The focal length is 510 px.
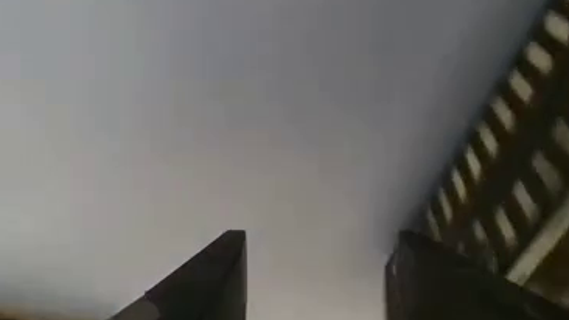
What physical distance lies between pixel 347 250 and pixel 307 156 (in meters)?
0.04

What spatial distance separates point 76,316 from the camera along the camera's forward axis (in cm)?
15.5

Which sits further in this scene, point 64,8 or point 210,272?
point 64,8

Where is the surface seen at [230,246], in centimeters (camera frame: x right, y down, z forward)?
(-1.0, 1.6, 9.5)

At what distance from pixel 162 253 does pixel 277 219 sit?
1.38 inches

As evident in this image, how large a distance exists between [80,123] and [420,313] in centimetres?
8.7

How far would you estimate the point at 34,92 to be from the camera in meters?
0.11

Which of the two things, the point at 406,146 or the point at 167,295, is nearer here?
the point at 167,295

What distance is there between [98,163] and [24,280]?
0.05 m

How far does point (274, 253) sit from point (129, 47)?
2.88 inches

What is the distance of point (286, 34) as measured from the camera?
0.372ft

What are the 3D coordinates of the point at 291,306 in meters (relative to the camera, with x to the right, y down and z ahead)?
(0.002, 0.048, 0.163)

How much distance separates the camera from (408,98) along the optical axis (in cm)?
12.6

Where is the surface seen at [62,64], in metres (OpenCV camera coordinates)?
(-0.049, -0.021, 0.111)

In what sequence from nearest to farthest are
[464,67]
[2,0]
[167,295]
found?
[167,295], [2,0], [464,67]

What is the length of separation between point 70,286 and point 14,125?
55 millimetres

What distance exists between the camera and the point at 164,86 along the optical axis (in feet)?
0.38

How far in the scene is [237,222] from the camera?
5.60 inches

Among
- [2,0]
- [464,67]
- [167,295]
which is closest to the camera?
[167,295]

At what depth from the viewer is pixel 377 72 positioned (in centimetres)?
12.1

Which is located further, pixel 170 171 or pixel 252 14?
pixel 170 171

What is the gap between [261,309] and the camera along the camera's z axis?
0.533ft

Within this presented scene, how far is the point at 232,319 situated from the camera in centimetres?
8.7
